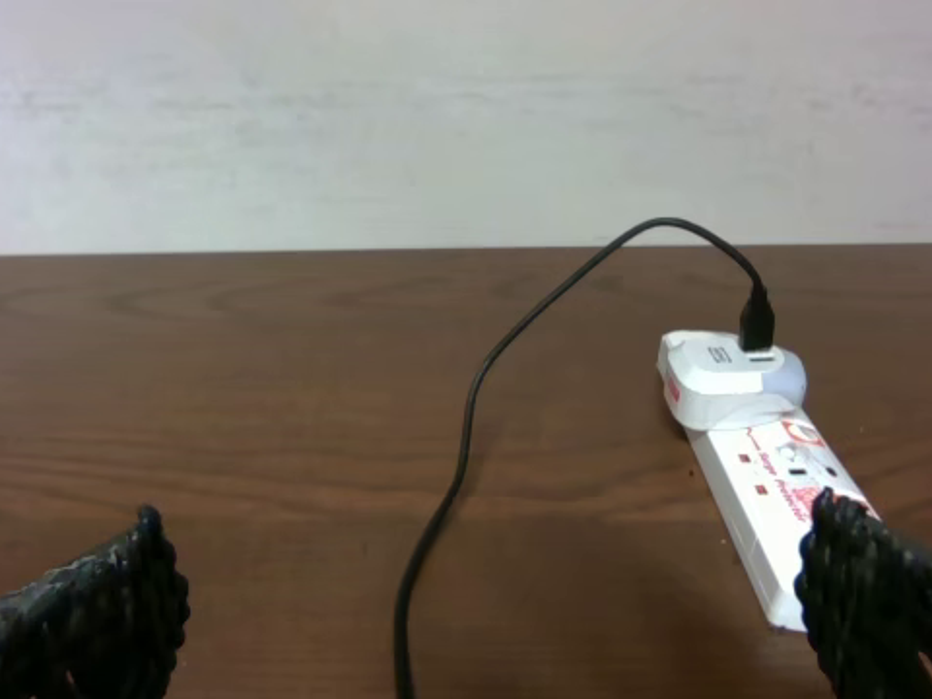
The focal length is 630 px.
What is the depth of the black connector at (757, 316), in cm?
34.5
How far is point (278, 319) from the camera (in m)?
0.506
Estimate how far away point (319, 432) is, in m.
0.383
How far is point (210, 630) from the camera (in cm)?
26.9
